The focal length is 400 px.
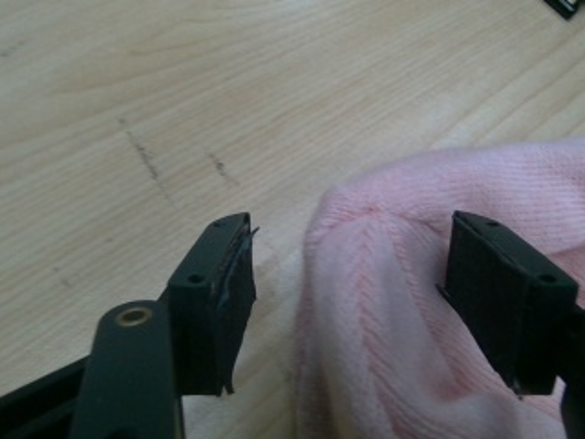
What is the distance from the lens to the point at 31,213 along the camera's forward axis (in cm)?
14.2

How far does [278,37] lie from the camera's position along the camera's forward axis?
0.164 meters

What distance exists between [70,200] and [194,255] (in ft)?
0.284

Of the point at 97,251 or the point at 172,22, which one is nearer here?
the point at 97,251

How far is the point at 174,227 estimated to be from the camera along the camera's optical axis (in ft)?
0.458

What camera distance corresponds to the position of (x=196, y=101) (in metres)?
0.155

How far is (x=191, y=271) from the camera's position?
75 mm

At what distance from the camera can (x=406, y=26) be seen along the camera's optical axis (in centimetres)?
16.6

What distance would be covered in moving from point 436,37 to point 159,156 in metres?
0.123

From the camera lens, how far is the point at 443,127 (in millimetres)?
151

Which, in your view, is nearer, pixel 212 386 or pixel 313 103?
pixel 212 386

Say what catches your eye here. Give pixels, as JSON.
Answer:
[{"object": "pink hat", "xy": [406, 299]}]

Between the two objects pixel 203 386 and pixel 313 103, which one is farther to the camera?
pixel 313 103

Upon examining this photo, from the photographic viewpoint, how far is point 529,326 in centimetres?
6.8

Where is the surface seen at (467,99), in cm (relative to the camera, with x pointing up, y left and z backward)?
(4.8, -7.0, -15.4)

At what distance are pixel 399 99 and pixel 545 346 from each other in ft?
0.365

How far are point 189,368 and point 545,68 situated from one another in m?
0.175

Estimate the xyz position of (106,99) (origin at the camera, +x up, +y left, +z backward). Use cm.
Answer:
(4.6, 7.2, -15.6)
